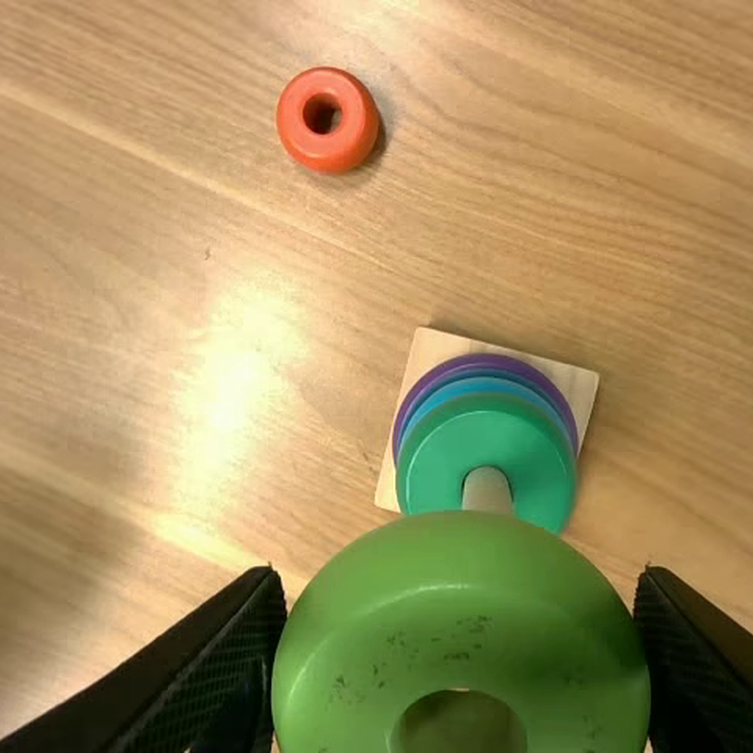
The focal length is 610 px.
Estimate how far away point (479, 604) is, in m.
0.074
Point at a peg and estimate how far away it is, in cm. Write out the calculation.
Location: (485, 491)
Endpoints: (463, 490), (509, 490)
Size in the image = 509 - 463 = 46 px
Real size ≈ 1.3 cm
Depth = focal length × real size / size in the image = 610 × 1.3 / 46 = 17.2 cm
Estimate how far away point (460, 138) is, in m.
0.275
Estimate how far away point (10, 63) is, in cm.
27.9
